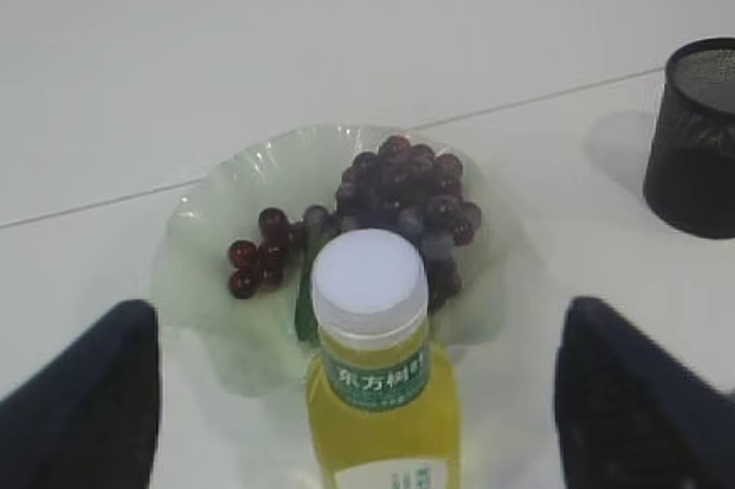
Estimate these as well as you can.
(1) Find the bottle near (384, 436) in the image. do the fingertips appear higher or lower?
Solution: Higher.
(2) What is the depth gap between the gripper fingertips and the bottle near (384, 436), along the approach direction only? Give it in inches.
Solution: 5.8 inches.
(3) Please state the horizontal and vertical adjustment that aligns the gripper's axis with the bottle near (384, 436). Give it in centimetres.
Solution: 1.2 centimetres right, then 14.2 centimetres down.
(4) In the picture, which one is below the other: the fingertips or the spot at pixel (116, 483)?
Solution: The spot at pixel (116, 483).
